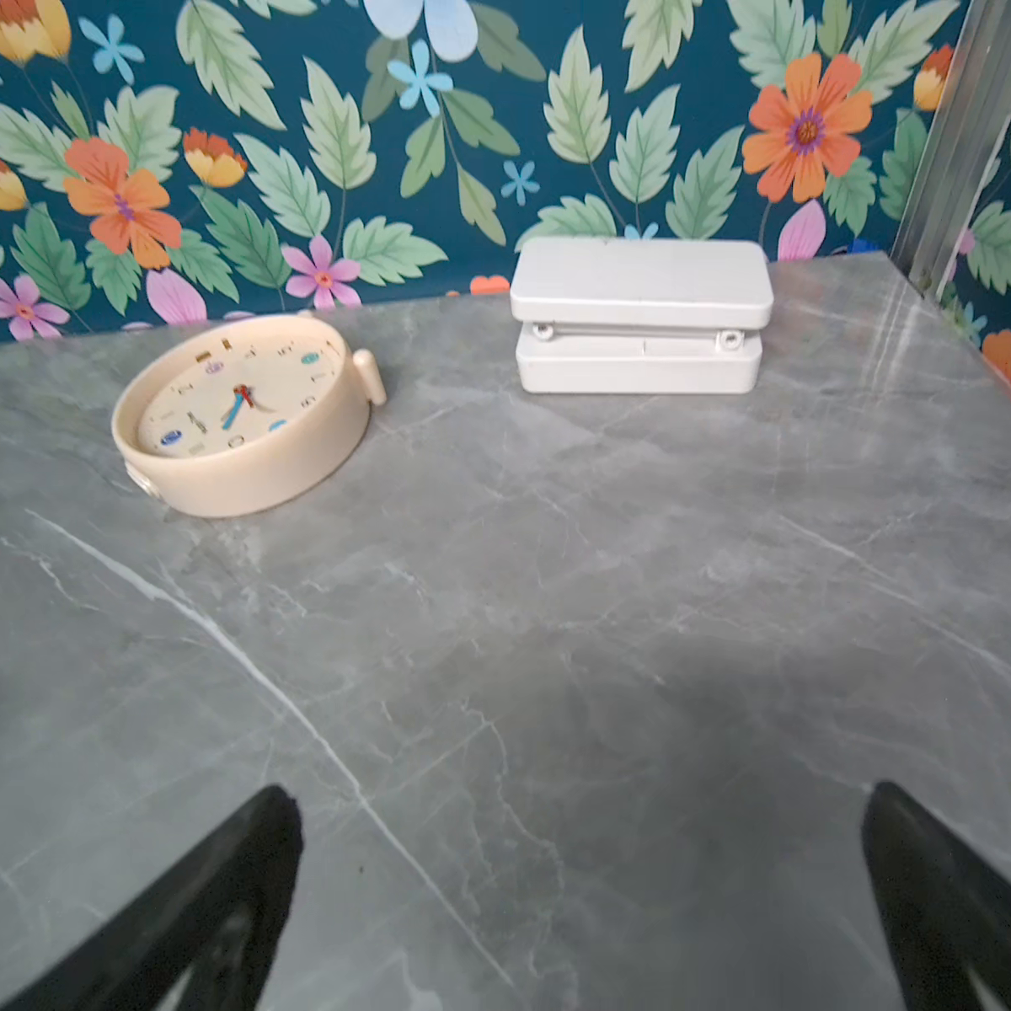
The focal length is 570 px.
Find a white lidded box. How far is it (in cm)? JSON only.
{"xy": [639, 324], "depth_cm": 28.9}
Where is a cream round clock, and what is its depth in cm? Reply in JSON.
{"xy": [243, 421], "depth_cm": 29.7}
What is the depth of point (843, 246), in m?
0.41
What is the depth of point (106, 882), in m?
0.19
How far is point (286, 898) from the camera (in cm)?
9.3
